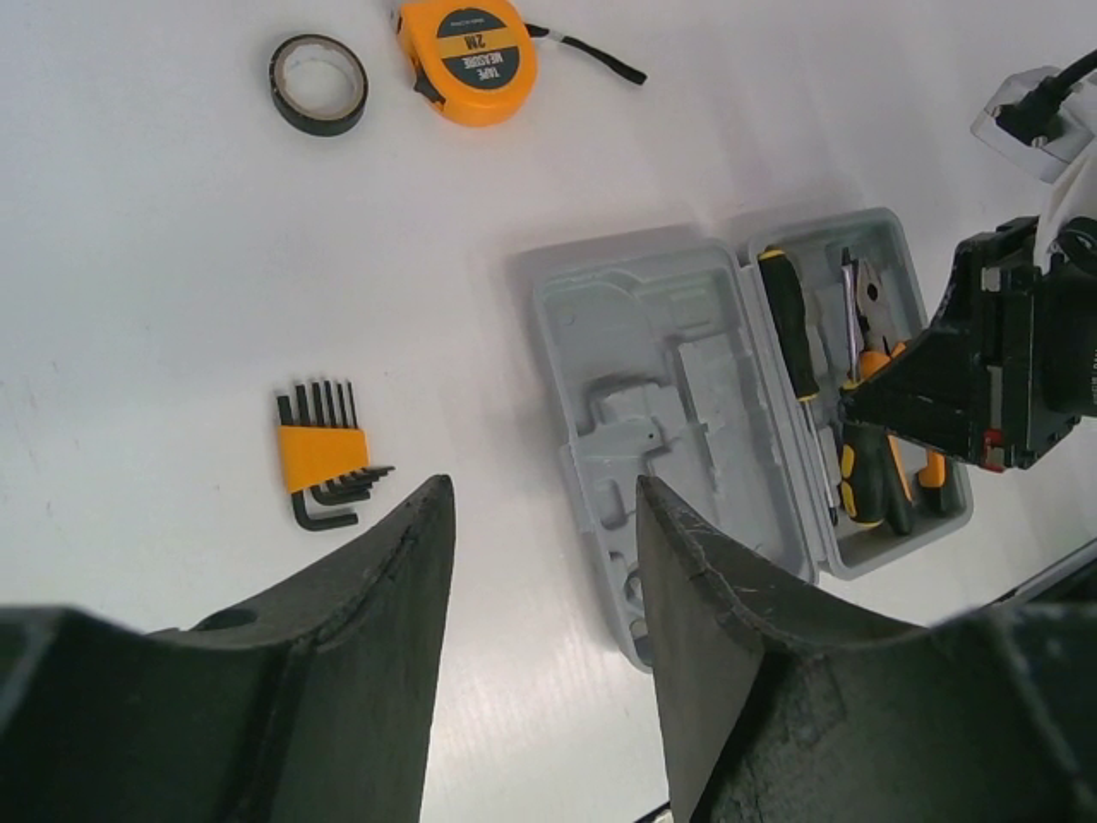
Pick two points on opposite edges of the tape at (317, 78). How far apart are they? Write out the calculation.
True span ~ 4.1 cm
Opposite edges: (271, 85), (367, 85)
Apparent span = 367 - 271 = 96 px
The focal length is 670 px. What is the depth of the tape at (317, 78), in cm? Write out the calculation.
Depth = focal length * true span / apparent span = 670 * 4.1 / 96 = 28.6 cm
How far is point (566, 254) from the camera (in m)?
0.346
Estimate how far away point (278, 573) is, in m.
0.284
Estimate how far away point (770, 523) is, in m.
0.369
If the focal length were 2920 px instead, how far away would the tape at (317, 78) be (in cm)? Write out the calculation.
Depth = focal length * true span / apparent span = 2920 * 4.1 / 96 = 124.7 cm
